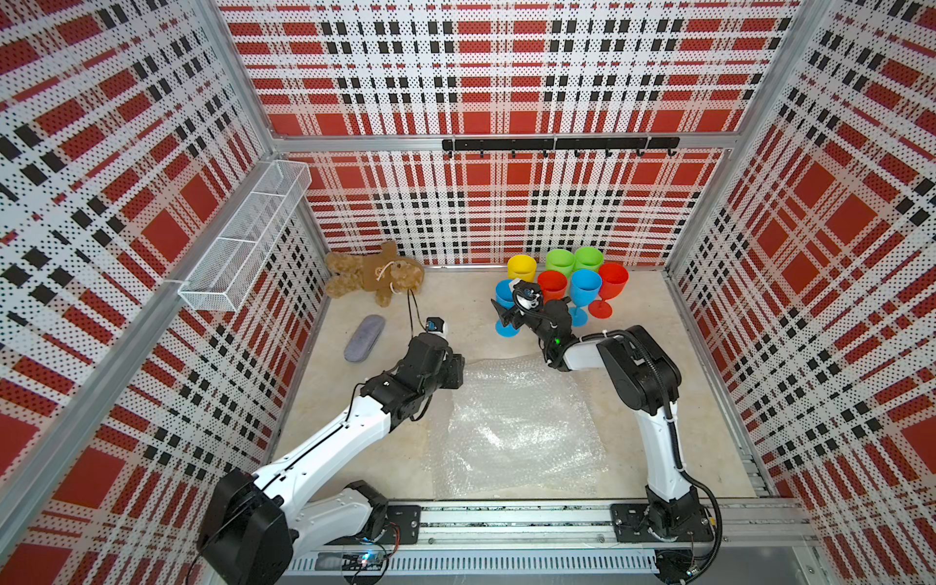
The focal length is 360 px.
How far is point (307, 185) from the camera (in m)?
0.92
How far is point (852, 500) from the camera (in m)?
0.66
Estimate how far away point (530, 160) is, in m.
0.98
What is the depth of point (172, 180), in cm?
64.5
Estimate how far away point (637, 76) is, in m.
0.82
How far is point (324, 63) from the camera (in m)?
0.79
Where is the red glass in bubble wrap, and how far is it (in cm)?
(613, 279), 98.9 cm
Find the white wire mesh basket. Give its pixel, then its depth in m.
(222, 282), 0.696 m
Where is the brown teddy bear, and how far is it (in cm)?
(386, 274), 111.6 cm
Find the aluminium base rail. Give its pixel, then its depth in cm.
(570, 540), 74.2 cm
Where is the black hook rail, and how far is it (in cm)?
(641, 144), 90.4 cm
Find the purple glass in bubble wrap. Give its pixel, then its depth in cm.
(366, 332), 103.5 cm
